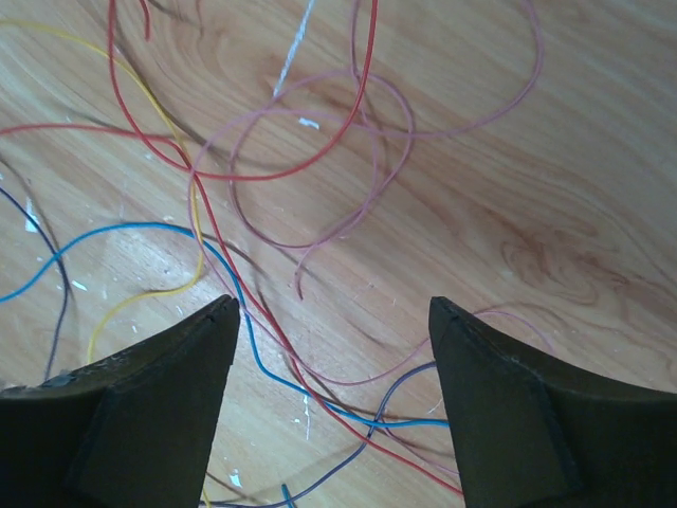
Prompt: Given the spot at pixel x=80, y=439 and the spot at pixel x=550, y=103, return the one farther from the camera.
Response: spot at pixel x=550, y=103

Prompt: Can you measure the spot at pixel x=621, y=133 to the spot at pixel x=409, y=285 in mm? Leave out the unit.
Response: 103

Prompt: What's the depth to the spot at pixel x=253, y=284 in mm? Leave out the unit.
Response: 201

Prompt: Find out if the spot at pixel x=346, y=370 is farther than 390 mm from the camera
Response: no

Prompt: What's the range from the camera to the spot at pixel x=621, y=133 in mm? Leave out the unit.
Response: 158

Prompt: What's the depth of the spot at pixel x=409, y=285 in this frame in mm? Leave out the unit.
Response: 187

